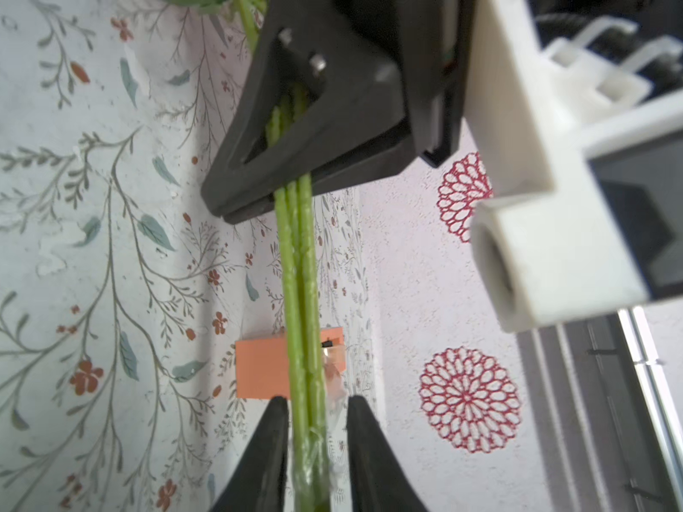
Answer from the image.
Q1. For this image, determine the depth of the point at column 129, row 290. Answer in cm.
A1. Estimated at 16.8 cm.

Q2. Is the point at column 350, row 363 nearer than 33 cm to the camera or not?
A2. Nope

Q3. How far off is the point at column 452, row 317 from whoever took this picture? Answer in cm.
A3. The camera is 60.4 cm from the point at column 452, row 317.

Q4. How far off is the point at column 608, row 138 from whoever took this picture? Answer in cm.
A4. 6.6 cm or so.

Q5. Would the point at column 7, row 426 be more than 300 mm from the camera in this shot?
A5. Nope

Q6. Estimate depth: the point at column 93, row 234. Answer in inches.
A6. Close to 6.0 in.

